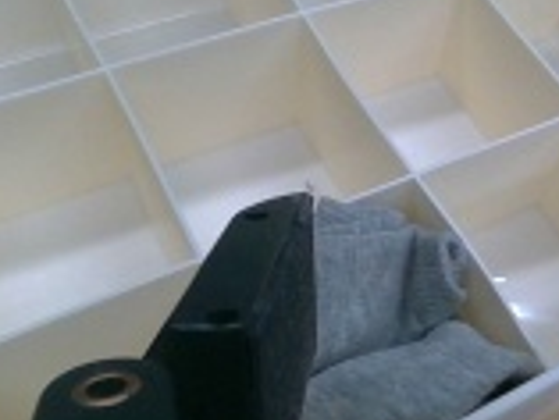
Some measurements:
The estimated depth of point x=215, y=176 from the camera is 25.5 centimeters.
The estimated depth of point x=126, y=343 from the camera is 19.5 centimeters.
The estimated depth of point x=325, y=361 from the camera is 17.4 centimeters.
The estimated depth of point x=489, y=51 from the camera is 24.4 centimeters.
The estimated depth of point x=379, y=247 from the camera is 18.3 centimeters.
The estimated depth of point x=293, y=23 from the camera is 22.9 centimeters.
